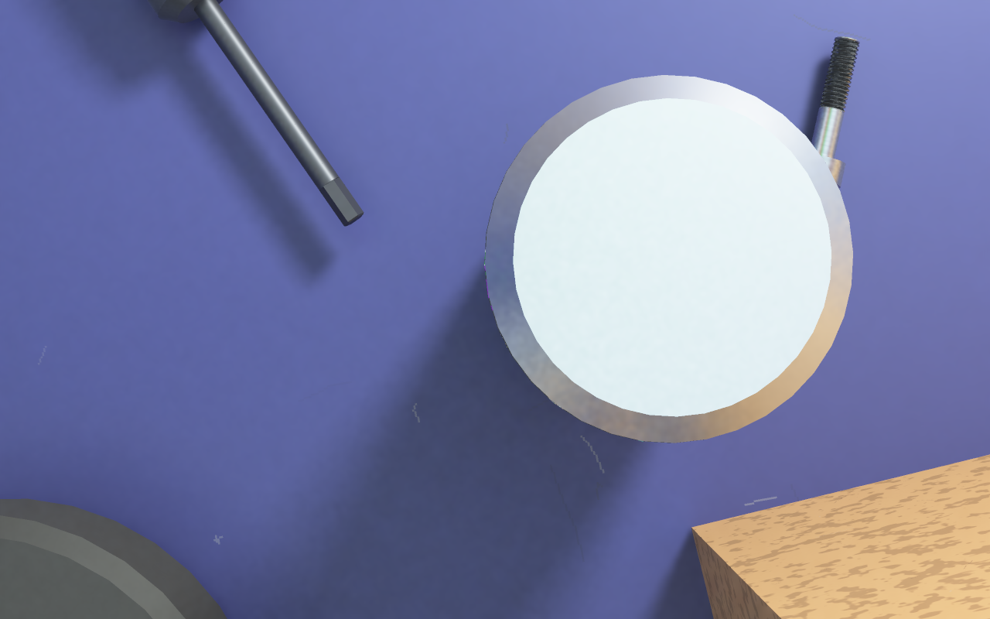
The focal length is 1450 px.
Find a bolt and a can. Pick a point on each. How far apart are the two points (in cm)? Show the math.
Bolt: pixel (834, 104), depth: about 33.2 cm
Can: pixel (668, 258), depth: about 20.5 cm
Gap in the image plane: about 6.6 cm
Depth gap = 33.2 - 20.5 = 12.7 cm
Straight-line distance = sqrt(gap in the image plane^2 + depth gap^2) = sqrt(6.6^2 + 12.7^2) = 14.3 cm
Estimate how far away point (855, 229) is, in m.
0.339
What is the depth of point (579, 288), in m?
0.205
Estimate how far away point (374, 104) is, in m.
0.340
